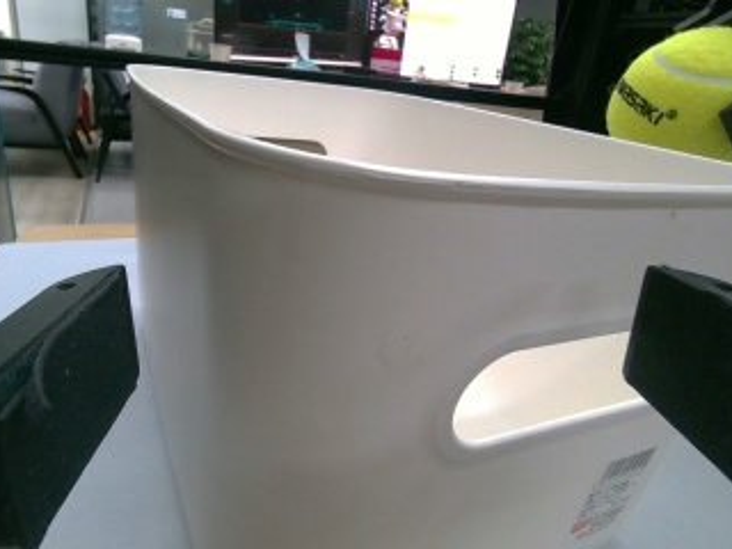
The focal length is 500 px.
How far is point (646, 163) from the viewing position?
0.196m

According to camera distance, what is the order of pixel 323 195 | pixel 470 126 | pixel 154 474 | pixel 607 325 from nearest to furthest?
pixel 323 195, pixel 607 325, pixel 154 474, pixel 470 126

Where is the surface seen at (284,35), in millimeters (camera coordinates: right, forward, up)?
(-290, 1740, 849)

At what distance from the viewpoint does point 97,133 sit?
10.366 ft

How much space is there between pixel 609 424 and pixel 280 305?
110 mm

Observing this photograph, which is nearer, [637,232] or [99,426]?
[99,426]

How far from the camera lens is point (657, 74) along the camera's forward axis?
0.225 m

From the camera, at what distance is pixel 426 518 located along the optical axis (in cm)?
12.3

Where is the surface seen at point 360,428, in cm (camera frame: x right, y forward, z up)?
(-0.1, 10.2, -3.2)

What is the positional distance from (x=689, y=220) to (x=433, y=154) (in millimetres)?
203

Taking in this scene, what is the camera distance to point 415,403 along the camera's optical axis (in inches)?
4.10

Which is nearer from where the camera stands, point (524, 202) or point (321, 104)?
point (524, 202)

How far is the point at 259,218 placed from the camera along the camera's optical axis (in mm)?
87

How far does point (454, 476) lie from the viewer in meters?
0.121

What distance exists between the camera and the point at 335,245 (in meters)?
0.085

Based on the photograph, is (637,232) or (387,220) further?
(637,232)

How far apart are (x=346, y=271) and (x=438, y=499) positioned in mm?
68

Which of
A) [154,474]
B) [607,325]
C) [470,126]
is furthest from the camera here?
[470,126]

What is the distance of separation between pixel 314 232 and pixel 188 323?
0.051m

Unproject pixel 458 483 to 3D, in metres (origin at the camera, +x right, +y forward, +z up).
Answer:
(0.022, 0.123, -0.051)

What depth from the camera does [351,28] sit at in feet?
5.910

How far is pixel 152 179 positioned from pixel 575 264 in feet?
0.443

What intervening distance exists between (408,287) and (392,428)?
0.033 meters
